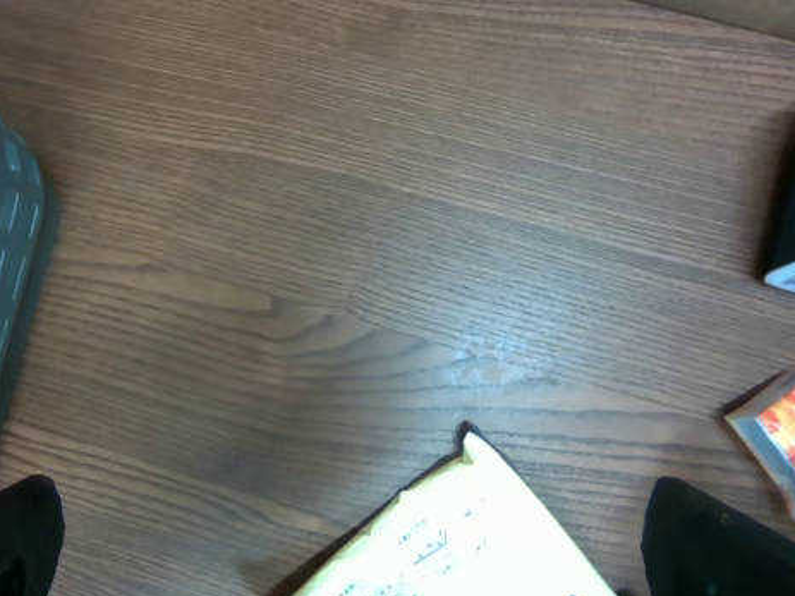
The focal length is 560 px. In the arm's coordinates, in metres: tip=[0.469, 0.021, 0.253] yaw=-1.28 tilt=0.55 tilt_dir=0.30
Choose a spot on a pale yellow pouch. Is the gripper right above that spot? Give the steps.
Pale yellow pouch: at (481, 550)
Where the gripper would land: (343, 403)
Gap right in the picture ~ 0.080 m
Gap up in the picture ~ -0.080 m
Picture right, in the arm's axes = (cos(yaw), sin(yaw)) = (cos(-1.28), sin(-1.28)) = (0.287, -0.958)
Picture up, in the arm's axes = (-sin(yaw), cos(yaw)) = (0.958, 0.287)
Move = gap right * picture right + gap up * picture up = 0.080 * (0.287, -0.958) + (-0.080) * (0.958, 0.287) = (-0.054, -0.100) m
Target = tip + move = (0.469, 0.021) + (-0.054, -0.100) = (0.415, -0.079) m
Length of the move = sqrt((-0.054)**2 + (-0.100)**2) = 0.114 m
Lined up (within 0.02 m)? 0.114 >= 0.02, so no
